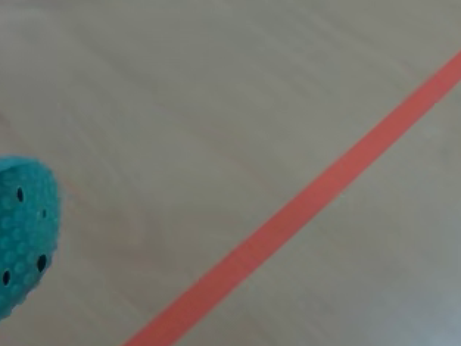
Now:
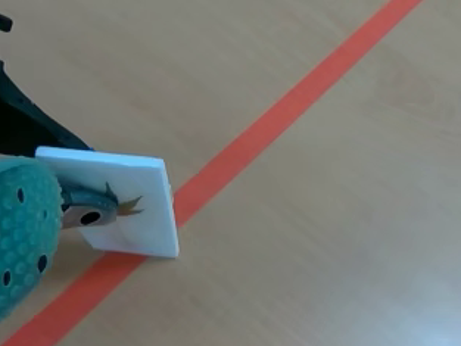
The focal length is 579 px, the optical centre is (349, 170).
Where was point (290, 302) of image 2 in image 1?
out of view
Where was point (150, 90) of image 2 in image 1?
[231, 134]
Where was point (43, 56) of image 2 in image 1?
[135, 100]
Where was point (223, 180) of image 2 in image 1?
[297, 223]
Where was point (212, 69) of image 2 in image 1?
[289, 115]
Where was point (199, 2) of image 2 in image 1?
[278, 50]
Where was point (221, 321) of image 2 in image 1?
out of view
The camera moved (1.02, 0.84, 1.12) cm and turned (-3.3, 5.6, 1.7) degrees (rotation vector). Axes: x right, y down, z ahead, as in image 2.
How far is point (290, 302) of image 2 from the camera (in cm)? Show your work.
Same point in image 1: out of view, so can't triangulate
Depth by eye ≈ 34.1 cm
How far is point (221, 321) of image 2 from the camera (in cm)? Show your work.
Same point in image 1: out of view, so can't triangulate
Depth by eye ≈ 33.0 cm
